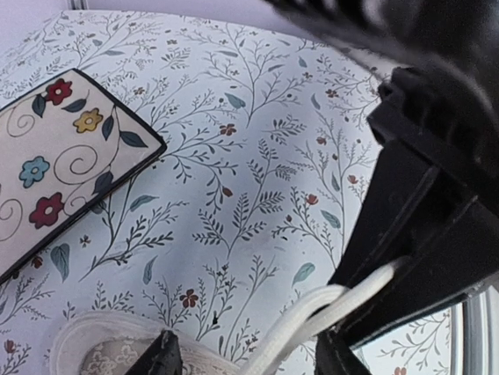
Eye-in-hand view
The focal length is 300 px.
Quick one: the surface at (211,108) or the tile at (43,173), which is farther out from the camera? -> the surface at (211,108)
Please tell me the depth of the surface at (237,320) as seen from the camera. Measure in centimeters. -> 20.8 centimeters
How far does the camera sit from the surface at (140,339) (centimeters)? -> 15.0 centimeters
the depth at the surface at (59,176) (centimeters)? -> 24.6 centimeters
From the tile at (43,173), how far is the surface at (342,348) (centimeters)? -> 29.0 centimeters
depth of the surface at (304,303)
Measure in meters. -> 0.084 meters
